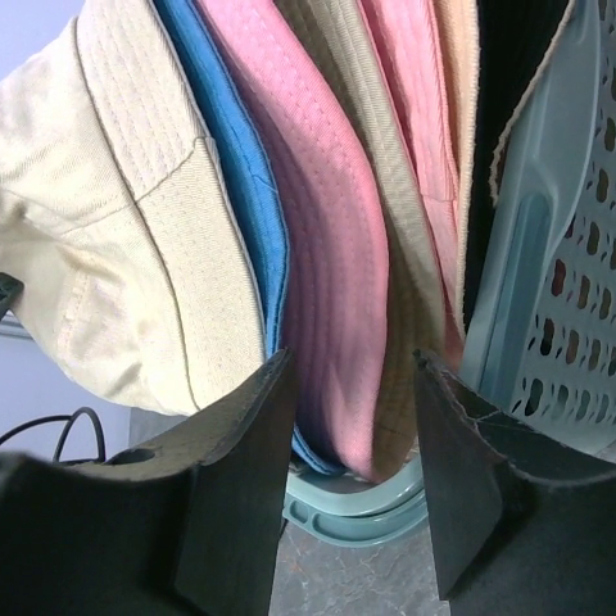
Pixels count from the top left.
1. Which edge of the image, right or left, should be trimmed inward to remove the pink hat seen at <339, 268> while keeping the beige hat seen at <87, 195>?
Right.
2. Is it false or true that the pink hat seen at <339, 268> lies on the side of the beige hat seen at <87, 195> opposite the left?
True.
